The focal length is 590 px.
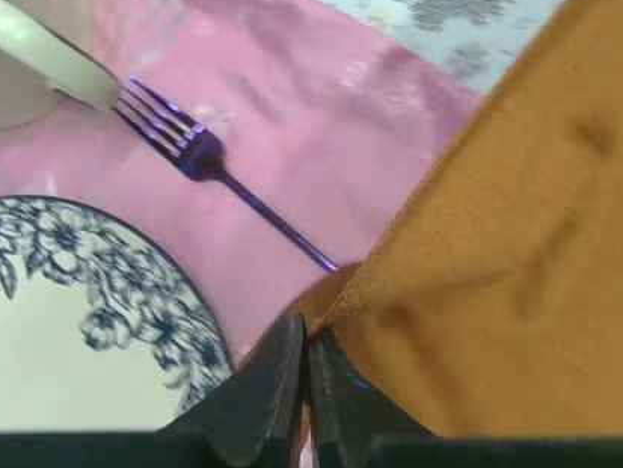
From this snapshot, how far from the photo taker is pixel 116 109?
11.21 inches

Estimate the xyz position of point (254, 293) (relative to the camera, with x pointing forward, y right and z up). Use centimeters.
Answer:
(27.6, -2.7, -2.8)

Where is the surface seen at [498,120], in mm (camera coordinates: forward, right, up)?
(254, 80, 48)

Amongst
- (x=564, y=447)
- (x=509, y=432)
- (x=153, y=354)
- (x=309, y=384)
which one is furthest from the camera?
(x=153, y=354)

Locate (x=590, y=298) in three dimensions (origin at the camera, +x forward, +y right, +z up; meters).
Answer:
(0.256, 0.122, -0.028)

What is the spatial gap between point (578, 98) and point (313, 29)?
0.121 meters

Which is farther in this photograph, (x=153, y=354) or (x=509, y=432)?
(x=153, y=354)

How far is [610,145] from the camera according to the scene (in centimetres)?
25.9

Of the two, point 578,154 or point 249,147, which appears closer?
point 578,154

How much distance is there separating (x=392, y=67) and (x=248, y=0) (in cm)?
7.3

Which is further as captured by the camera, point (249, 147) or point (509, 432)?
point (249, 147)

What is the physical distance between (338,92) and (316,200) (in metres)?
0.050

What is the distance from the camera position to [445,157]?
9.65 inches

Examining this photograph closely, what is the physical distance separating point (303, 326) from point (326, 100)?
0.532 feet

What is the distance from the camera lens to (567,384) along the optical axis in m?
0.254

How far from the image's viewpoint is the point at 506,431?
25.3 centimetres

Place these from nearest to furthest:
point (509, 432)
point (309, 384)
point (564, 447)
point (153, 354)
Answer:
point (564, 447), point (309, 384), point (509, 432), point (153, 354)

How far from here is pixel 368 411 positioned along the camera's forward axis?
3.38 inches

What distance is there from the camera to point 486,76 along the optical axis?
0.277 meters

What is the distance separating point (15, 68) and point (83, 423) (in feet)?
0.543

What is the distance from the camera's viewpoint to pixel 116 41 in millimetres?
298

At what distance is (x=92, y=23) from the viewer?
0.300 m

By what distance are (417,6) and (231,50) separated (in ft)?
0.297
